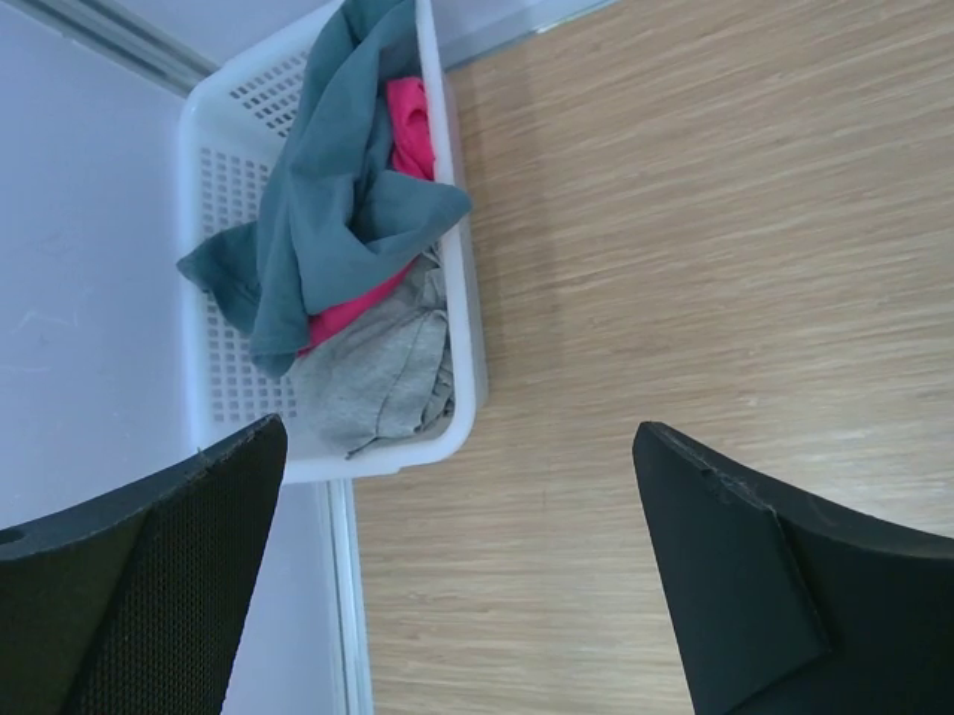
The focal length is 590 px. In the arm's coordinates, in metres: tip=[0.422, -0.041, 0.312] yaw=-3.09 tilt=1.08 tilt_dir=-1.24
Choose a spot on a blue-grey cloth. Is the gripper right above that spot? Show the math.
Blue-grey cloth: at (343, 222)
Where the gripper would land: (657, 437)
Error right in the image ≈ -0.154 m
Error up in the image ≈ 0.128 m
Image right, in the arm's axes = (cos(yaw), sin(yaw)) = (cos(-3.09), sin(-3.09)) = (-0.999, -0.052)
Image up, in the arm's axes = (-sin(yaw), cos(yaw)) = (0.052, -0.999)
Move = error right * image right + error up * image up = -0.154 * (-0.999, -0.052) + 0.128 * (0.052, -0.999) = (0.161, -0.120) m
New position = tip + move = (0.422, -0.041) + (0.161, -0.120) = (0.583, -0.161) m
Distance to move = sqrt(0.161^2 + (-0.120)^2) = 0.201 m
Lined up (within 0.02 m)? 0.201 >= 0.02, so no
